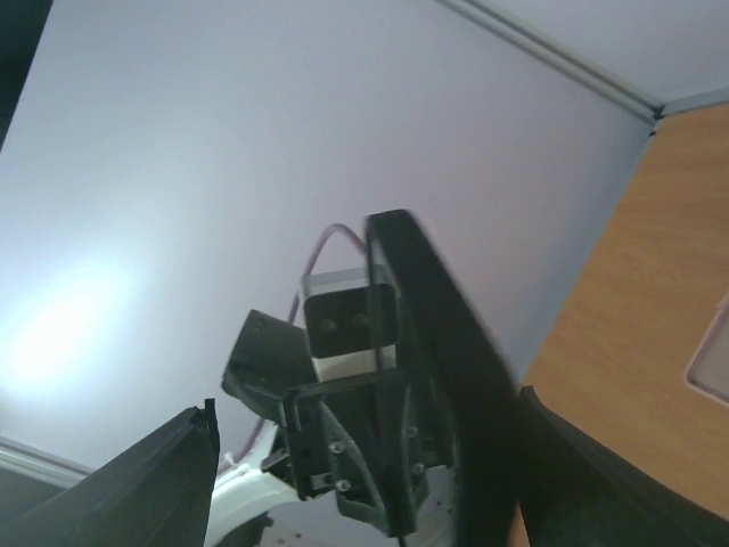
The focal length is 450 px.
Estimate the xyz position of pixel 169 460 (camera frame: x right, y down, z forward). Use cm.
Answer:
(-3.1, 3.0, 7.1)

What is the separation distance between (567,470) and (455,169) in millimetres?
739

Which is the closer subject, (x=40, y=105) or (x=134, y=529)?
(x=134, y=529)

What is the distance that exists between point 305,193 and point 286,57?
0.215m

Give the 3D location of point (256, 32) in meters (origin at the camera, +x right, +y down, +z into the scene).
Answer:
(-0.164, -0.374, 0.699)

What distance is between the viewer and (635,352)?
56.8 cm

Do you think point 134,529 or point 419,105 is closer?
point 134,529

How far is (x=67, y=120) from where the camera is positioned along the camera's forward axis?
0.699 m

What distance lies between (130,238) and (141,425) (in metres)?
0.340

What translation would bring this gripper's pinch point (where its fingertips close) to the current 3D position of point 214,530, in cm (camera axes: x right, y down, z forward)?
(-14.9, 23.0, 35.4)

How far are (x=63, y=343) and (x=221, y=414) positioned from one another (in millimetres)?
295

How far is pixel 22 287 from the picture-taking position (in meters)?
0.739

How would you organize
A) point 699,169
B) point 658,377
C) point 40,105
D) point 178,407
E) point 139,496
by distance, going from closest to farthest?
point 139,496 < point 658,377 < point 699,169 < point 40,105 < point 178,407

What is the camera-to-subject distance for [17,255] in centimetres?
72.9

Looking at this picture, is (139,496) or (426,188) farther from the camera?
(426,188)

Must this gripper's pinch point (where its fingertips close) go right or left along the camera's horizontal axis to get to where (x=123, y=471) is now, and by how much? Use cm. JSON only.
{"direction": "left", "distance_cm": 3.5}

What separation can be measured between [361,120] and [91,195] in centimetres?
45.7

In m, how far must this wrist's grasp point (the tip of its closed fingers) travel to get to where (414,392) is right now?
0.143

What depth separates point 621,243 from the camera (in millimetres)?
682

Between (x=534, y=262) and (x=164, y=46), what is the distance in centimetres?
71.7

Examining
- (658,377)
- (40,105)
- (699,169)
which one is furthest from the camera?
(40,105)

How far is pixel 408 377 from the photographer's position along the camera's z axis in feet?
0.795

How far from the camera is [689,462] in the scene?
0.446 m

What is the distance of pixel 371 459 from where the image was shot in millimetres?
198

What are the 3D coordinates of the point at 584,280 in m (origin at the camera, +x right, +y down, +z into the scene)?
(0.364, 0.017, 0.726)

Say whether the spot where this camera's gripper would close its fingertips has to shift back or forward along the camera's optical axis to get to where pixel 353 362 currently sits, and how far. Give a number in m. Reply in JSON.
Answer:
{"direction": "forward", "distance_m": 0.162}

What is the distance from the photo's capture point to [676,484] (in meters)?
0.450
